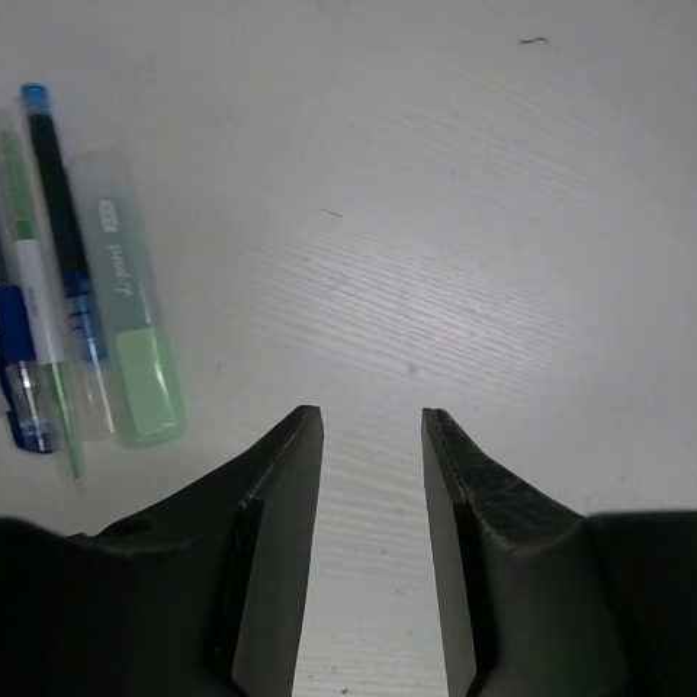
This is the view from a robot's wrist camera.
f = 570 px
Tell me the distance from the camera to the green highlighter at x=151, y=413. Use mm.
=> 233
what is distance of the thin green pen at x=13, y=188 to the camera
Use mm.
=> 220
How long is it, the green highlighter at x=151, y=413 in mm?
=> 123
How far do you reckon the blue pen at x=13, y=344 is from the thin green pen at x=13, y=188 in mm?
=> 62
how far away is the blue pen at x=13, y=344 from the camera in this shot
Use mm.
=> 215
